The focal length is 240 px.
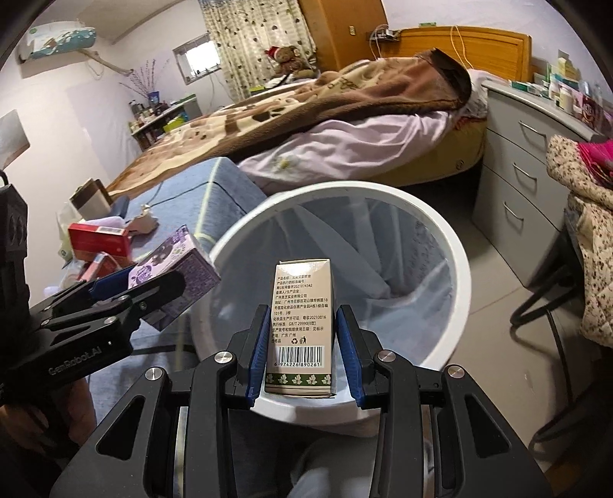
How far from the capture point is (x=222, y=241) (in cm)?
24.4

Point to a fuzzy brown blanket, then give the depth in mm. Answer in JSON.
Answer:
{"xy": [326, 104], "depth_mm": 562}

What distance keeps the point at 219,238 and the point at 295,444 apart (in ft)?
0.88

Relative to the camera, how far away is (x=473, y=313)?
561 millimetres

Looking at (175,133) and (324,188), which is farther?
(175,133)

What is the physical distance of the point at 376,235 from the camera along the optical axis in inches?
10.68

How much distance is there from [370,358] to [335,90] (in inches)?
40.09

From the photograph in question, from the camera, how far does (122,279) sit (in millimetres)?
160

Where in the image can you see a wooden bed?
(494,41)

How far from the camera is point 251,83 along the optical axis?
2038 mm

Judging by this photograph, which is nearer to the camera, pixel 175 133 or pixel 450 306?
pixel 450 306

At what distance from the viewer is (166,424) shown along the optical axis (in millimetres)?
51

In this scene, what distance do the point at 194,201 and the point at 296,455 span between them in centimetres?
37.7

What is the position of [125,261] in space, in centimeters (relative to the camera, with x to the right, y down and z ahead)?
(-25.5, 0.9, 27.6)

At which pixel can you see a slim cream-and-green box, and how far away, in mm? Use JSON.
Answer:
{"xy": [300, 330], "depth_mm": 105}

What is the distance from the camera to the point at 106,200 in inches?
18.20

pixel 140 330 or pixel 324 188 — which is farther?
pixel 324 188

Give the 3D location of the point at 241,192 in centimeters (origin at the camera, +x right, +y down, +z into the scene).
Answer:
(-12.1, -12.9, 46.8)

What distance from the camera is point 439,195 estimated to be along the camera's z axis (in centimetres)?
92.8

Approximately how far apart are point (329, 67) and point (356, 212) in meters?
2.21
